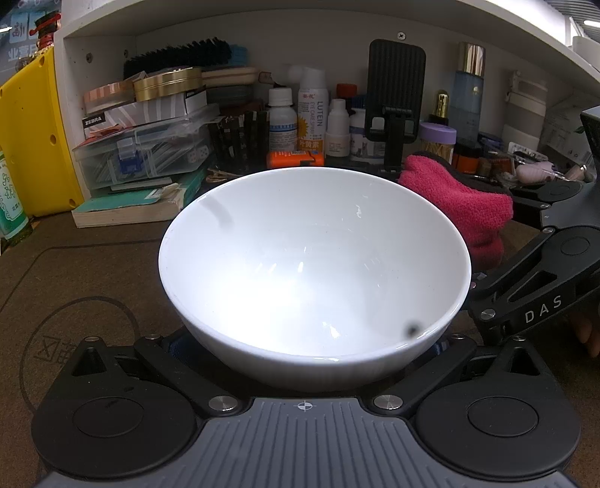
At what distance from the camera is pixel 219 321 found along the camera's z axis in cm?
12.2

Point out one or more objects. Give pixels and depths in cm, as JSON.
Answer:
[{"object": "cloth", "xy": [461, 202], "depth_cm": 15.8}, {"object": "white bowl", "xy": [314, 263], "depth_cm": 16.0}]

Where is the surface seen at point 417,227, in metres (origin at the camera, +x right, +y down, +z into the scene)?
(0.059, -0.014, 0.137)

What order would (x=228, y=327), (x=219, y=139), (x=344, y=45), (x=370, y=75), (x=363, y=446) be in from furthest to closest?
1. (x=344, y=45)
2. (x=219, y=139)
3. (x=370, y=75)
4. (x=228, y=327)
5. (x=363, y=446)

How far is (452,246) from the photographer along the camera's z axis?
11.2 centimetres

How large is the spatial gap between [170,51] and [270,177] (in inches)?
12.03

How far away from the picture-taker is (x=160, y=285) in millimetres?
174

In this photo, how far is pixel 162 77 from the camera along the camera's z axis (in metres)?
0.210

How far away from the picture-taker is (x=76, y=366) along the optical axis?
0.060 meters

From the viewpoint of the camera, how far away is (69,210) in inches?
10.28

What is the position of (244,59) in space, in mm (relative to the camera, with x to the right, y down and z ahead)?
(-83, -270, 313)

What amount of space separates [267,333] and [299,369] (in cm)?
7.0

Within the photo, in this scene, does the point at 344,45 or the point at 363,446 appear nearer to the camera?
the point at 363,446

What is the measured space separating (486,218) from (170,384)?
18.7cm

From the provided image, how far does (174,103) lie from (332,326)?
9.87 inches

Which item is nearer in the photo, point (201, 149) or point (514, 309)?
point (514, 309)

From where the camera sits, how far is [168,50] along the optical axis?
0.269 metres

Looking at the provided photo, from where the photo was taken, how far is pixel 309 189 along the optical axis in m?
0.156
